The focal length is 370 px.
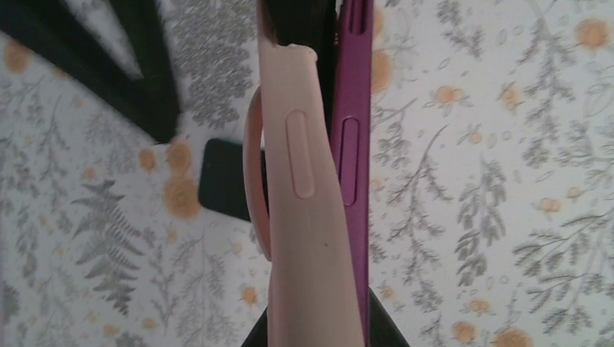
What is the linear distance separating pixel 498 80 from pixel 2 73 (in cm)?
53.1

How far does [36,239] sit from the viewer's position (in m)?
0.447

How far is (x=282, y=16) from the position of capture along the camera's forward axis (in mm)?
68

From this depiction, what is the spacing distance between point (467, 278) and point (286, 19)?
293 mm

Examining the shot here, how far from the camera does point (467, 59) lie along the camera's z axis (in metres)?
0.283

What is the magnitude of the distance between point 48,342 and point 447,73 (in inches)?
21.61

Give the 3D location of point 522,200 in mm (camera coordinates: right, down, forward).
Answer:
(169, 21, 282)

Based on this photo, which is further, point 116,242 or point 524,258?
point 116,242

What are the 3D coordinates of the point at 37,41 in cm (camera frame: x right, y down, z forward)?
(-6.0, -2.9, 8.2)

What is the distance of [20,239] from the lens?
0.455m

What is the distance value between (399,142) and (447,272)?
116 mm

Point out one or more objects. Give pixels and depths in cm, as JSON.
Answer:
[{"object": "pink phone case", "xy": [304, 225], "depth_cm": 5.4}, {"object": "magenta phone", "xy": [353, 157], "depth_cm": 6.5}]

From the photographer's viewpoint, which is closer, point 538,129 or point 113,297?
point 538,129

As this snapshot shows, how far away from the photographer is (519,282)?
0.946 feet

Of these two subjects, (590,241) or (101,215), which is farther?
(101,215)

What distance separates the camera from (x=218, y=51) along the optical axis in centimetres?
34.6

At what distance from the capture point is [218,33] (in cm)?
34.4

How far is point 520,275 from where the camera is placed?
28.8cm
